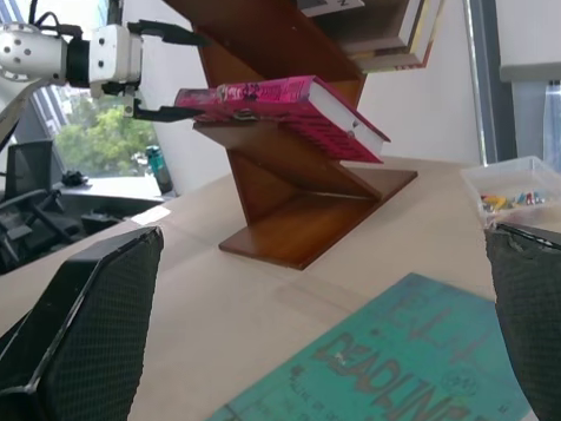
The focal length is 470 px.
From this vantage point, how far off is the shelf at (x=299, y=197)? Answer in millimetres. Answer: 710 mm
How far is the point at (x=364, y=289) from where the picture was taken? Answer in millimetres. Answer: 477 mm
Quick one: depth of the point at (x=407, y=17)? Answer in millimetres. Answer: 508 mm
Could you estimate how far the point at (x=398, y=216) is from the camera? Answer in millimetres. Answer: 602 mm
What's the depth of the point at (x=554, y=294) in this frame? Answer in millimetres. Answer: 76 mm
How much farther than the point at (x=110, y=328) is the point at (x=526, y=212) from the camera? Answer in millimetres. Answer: 423 mm
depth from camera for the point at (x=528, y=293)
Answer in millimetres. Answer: 84 mm
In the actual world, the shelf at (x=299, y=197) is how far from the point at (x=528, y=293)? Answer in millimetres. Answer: 627 mm
